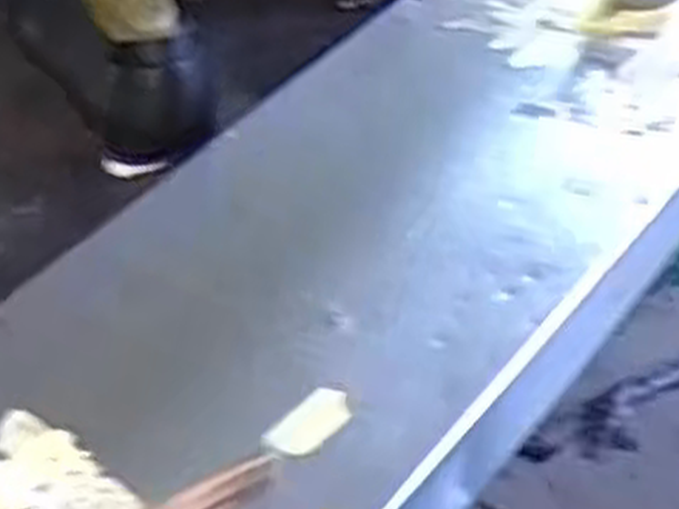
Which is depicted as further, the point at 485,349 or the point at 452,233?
the point at 452,233

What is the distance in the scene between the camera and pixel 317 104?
2.161 ft

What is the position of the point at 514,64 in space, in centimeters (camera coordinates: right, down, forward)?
(9.5, -10.3, 68.7)

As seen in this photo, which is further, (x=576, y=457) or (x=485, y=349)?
(x=576, y=457)

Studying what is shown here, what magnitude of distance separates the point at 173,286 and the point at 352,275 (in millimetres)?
81

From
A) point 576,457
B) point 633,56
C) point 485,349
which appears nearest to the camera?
point 485,349

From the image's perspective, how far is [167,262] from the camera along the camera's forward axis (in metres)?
0.562

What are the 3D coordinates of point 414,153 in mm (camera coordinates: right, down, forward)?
(37, -50, 623)

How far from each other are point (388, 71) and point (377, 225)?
0.444 feet

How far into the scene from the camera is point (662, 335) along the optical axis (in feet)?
4.268

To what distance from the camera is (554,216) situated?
58.3 cm

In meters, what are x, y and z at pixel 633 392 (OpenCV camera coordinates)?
(0.302, 0.143, 1.274)

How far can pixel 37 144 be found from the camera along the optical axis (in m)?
0.706

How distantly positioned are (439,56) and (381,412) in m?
0.266

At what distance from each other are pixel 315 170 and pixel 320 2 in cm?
26.7

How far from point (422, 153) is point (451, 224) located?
0.058m

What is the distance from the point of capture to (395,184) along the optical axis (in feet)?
1.988

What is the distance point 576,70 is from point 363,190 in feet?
0.521

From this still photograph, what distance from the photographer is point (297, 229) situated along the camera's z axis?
0.575 metres

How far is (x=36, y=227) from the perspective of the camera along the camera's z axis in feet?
2.184

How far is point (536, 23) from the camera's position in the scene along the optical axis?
71.2 centimetres

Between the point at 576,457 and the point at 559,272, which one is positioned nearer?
the point at 559,272

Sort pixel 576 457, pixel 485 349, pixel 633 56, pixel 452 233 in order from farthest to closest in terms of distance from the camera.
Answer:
pixel 576 457 → pixel 633 56 → pixel 452 233 → pixel 485 349
